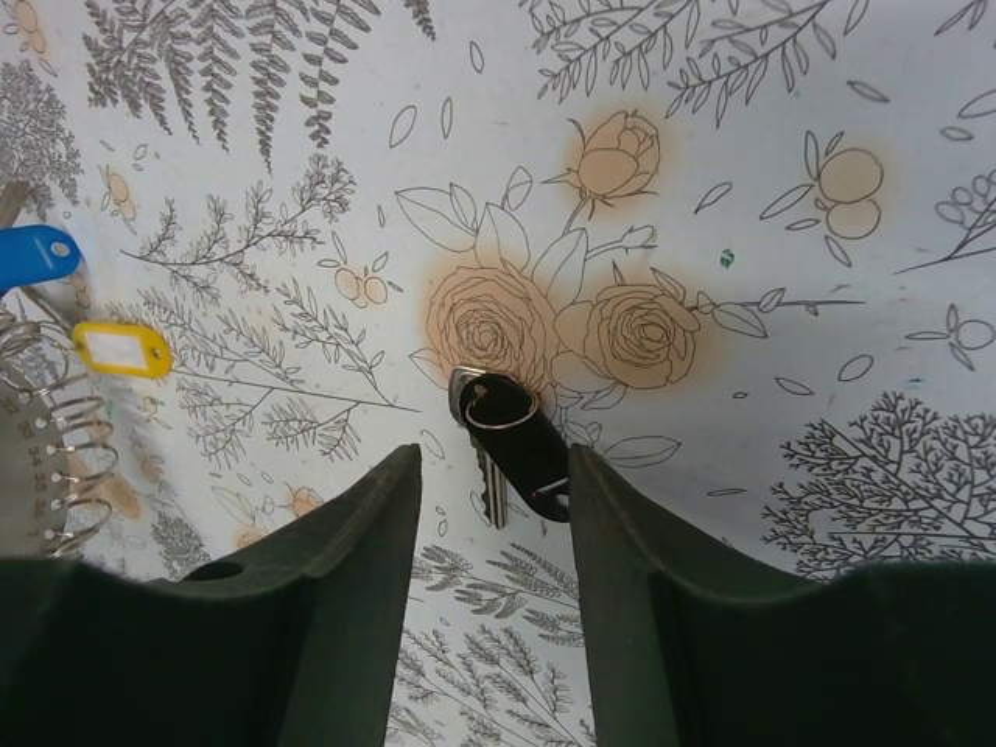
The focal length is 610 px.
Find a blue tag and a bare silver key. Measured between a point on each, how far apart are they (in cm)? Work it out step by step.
Blue tag: at (36, 252), depth ≈ 22.4 cm
Bare silver key: at (495, 486), depth ≈ 18.2 cm
Offset in the image plane ≈ 18.7 cm
Depth offset = 22.4 - 18.2 = 4.2 cm
Straight-line distance = sqrt(offset in the image plane^2 + depth offset^2) = sqrt(18.7^2 + 4.2^2) = 19.2 cm
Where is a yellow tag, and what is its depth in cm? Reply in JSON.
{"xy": [112, 349], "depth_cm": 25.3}
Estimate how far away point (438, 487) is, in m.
0.20
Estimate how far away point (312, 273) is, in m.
0.18
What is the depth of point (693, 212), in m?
0.13
